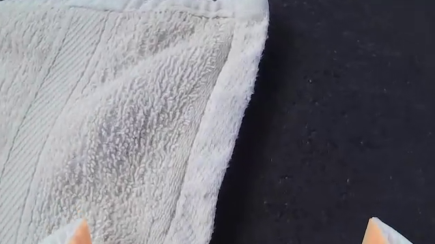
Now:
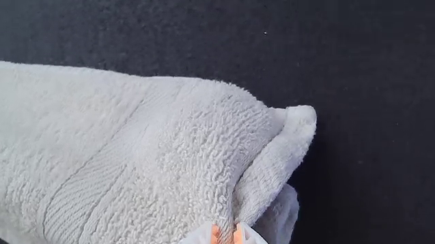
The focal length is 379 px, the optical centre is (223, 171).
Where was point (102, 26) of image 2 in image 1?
out of view
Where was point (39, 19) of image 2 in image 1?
out of view
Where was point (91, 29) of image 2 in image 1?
out of view
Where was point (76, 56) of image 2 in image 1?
out of view
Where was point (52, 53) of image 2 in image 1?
out of view
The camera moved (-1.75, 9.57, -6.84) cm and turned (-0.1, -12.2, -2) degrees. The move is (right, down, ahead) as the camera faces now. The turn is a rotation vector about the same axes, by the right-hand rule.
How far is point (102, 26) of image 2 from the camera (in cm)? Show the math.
In image 1: out of view, so can't triangulate
Estimated depth ~ 23.1 cm
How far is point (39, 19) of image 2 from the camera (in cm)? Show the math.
In image 1: out of view, so can't triangulate
Estimated depth ~ 25.6 cm
